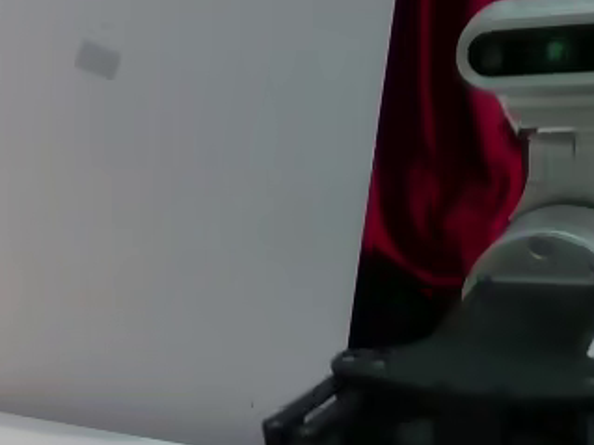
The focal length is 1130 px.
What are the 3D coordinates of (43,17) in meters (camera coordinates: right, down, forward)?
(-0.177, -0.144, 0.787)

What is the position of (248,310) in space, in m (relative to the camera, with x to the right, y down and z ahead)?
(-0.034, 0.062, 0.796)

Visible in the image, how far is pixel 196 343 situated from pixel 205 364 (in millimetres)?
16

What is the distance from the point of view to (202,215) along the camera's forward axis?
79.3cm

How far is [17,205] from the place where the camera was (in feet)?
2.617

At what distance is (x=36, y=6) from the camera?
0.787 m

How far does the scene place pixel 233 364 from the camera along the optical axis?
799mm

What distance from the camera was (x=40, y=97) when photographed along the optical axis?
0.791 metres

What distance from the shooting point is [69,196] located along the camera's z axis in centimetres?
79.5

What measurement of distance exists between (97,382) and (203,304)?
9.7 cm

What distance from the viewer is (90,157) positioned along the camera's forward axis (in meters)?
0.793

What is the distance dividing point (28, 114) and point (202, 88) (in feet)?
0.410

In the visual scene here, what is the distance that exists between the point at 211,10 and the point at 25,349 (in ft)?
0.904

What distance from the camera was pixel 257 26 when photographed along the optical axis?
783 millimetres

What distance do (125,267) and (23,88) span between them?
146mm

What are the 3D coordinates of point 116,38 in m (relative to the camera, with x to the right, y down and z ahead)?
(-0.125, -0.129, 0.786)

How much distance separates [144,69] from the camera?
78.7 cm

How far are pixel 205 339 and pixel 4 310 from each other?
0.148m
